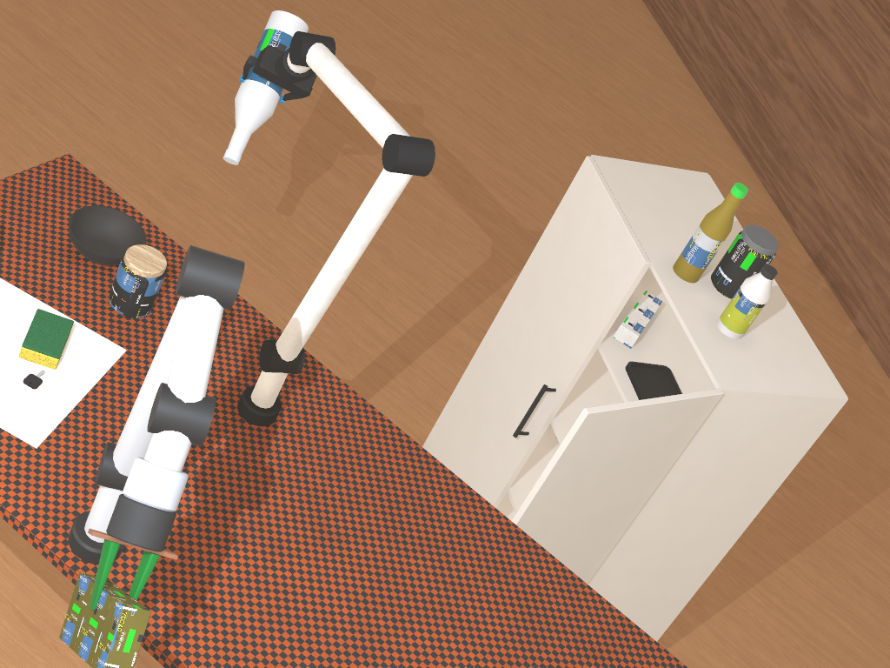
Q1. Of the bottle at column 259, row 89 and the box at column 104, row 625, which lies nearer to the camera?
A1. The box

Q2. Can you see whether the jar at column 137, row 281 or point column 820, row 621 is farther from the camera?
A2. Point column 820, row 621

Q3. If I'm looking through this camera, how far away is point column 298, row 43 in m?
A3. 2.63 m

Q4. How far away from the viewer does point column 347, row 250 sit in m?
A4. 2.48 m

